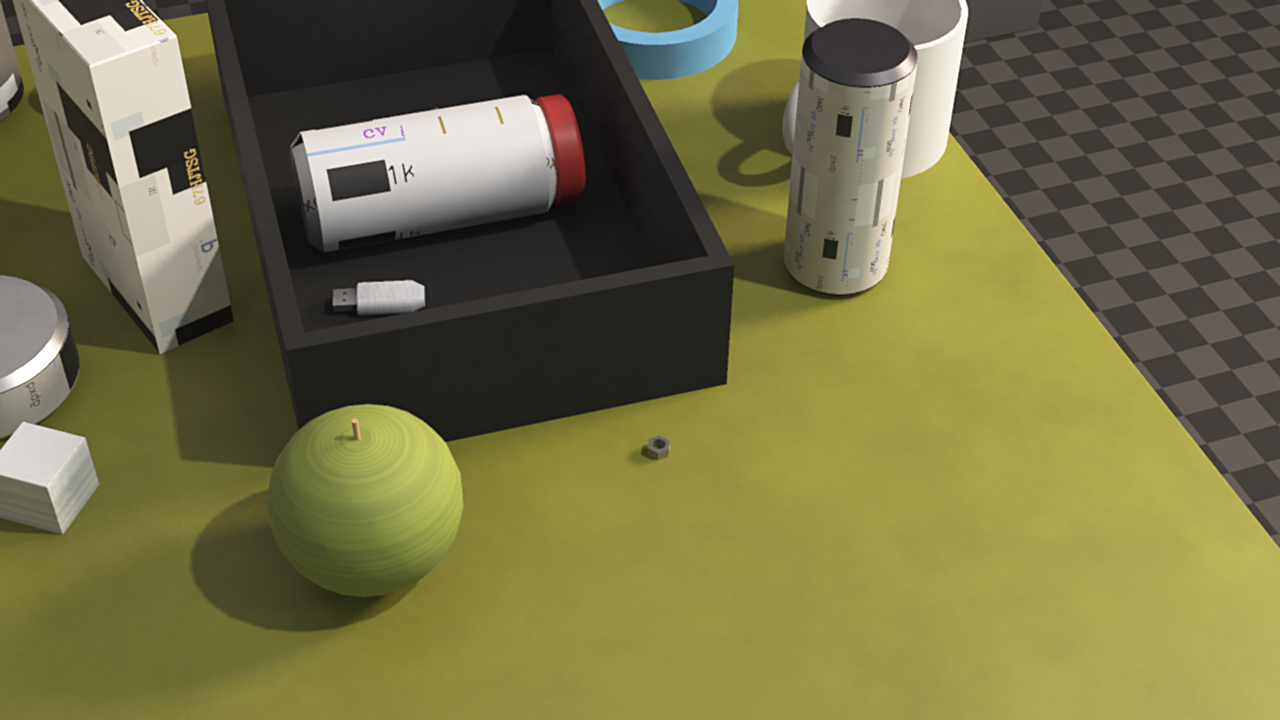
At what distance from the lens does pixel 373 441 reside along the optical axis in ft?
2.328

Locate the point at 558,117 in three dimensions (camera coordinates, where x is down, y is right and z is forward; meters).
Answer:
(-0.122, -0.041, 0.891)

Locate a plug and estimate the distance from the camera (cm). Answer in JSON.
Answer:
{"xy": [380, 298], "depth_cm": 86.2}

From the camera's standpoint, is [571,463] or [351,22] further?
[351,22]

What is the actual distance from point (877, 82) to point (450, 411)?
24.3cm

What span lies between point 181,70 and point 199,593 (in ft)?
0.738

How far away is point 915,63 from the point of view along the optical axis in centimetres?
80.7

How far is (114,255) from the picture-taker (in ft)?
2.761

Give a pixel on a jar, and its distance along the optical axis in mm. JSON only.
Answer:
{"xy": [437, 170], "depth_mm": 872}

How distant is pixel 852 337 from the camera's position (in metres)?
0.865

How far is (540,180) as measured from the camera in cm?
88.8

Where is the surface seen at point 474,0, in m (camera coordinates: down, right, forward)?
(-0.203, -0.094, 0.999)

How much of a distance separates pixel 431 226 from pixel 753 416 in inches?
7.65

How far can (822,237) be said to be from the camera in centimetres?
85.9

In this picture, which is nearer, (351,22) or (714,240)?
(714,240)

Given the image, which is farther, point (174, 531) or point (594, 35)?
point (594, 35)

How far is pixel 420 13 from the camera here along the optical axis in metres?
0.994

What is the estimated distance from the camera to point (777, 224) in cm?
92.7

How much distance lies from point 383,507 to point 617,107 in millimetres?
295
